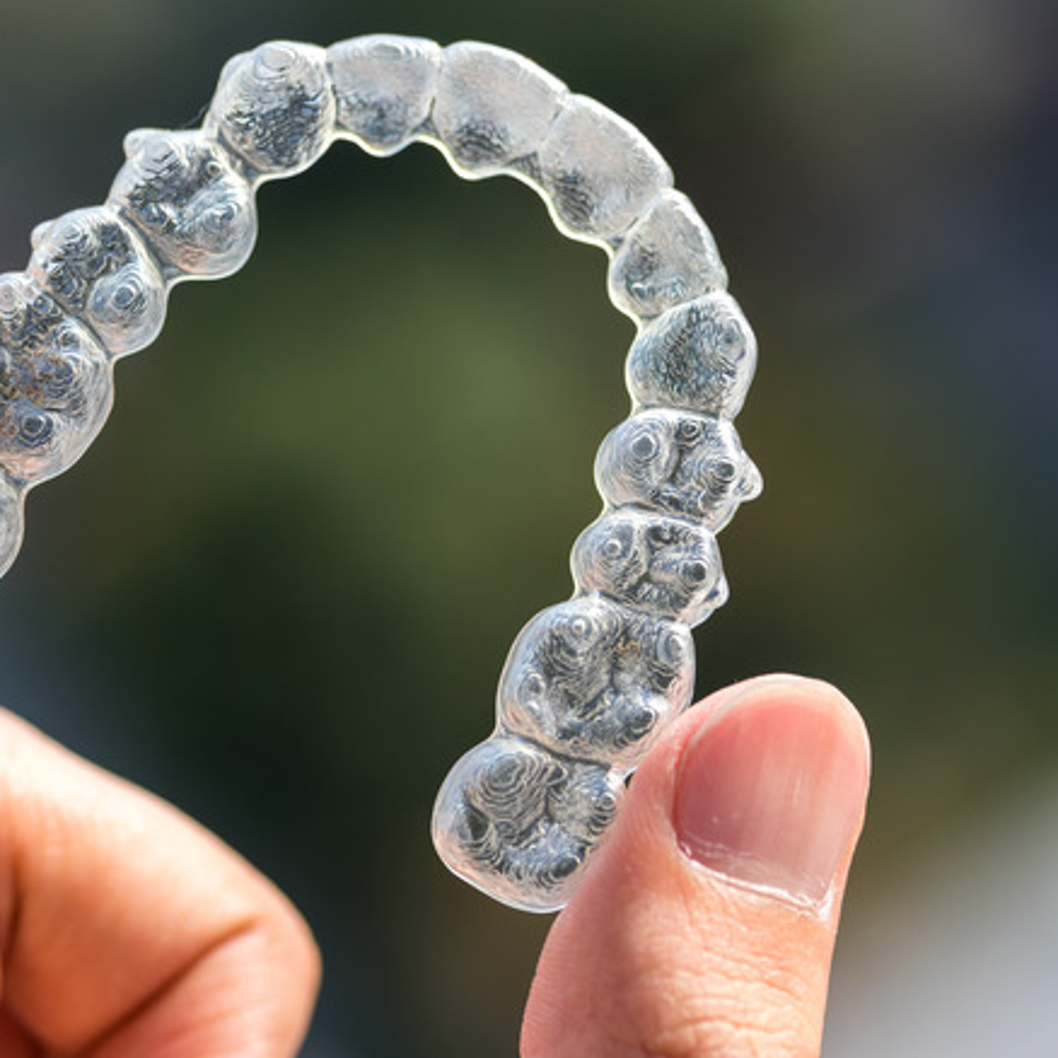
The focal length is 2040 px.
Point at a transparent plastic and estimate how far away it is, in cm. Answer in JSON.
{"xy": [208, 230], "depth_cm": 13.4}
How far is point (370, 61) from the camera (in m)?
0.14
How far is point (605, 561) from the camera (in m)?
0.13
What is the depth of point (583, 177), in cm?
13.7
